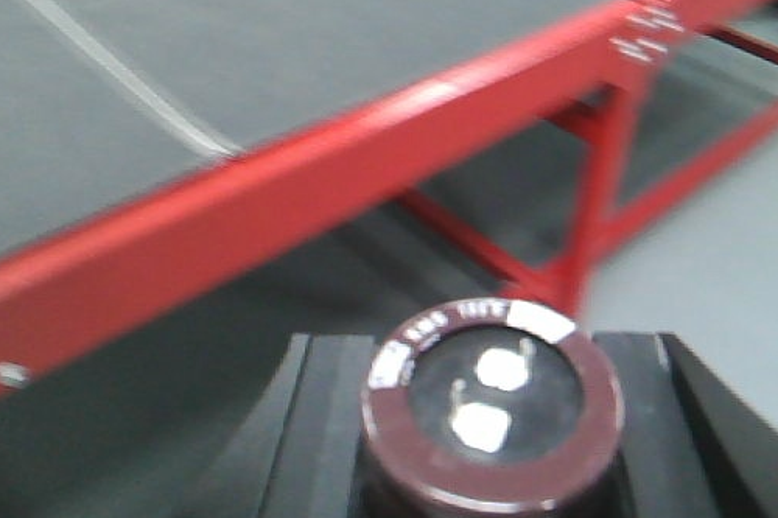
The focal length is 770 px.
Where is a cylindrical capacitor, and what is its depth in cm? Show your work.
Location: (494, 409)
Edge pixels: (366, 439), (618, 439)
Apparent span = 618 − 366 = 252 px
True span ≈ 2.9 cm
Depth = focal length × true span ÷ apparent span = 770 × 2.9 ÷ 252 = 8.9 cm
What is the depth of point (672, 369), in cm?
10.2
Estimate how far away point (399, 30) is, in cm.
88.5
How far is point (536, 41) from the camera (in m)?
0.900
